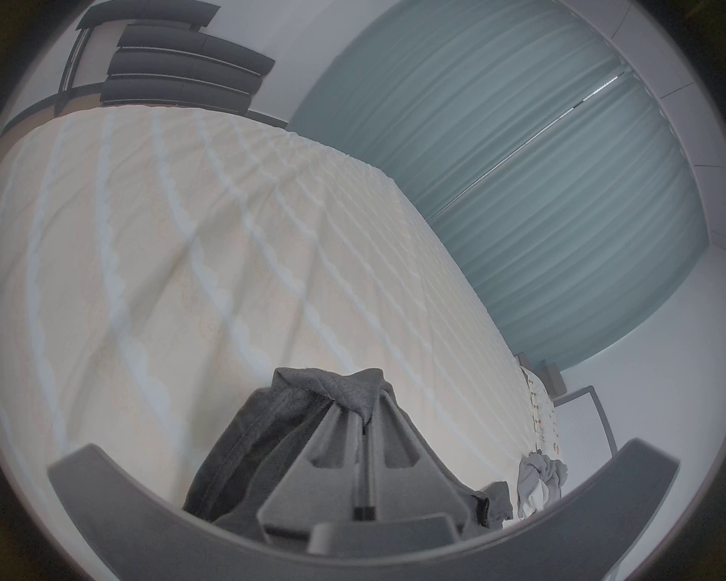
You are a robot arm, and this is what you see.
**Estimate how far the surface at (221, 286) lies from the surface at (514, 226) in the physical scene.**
152.6cm

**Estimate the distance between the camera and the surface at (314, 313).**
19.9cm

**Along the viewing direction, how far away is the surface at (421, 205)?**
131.9cm

